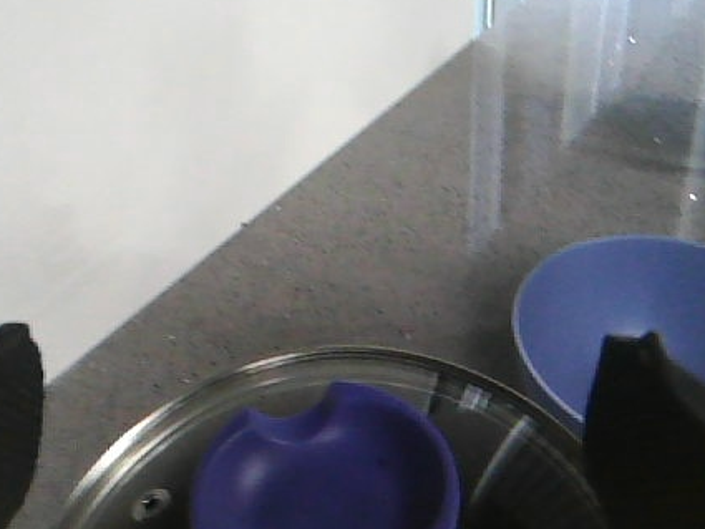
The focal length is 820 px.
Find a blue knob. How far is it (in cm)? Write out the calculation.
Pixel: (325, 488)
Opposite edges: (193, 483), (460, 483)
Size in pixels = 460 − 193 = 267 px
Real size ≈ 6.2 cm
Depth = focal length × real size ÷ size in pixels = 820 × 6.2 ÷ 267 = 19.0 cm
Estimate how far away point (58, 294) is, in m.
0.451
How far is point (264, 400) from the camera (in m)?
0.265
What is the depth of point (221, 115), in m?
0.528
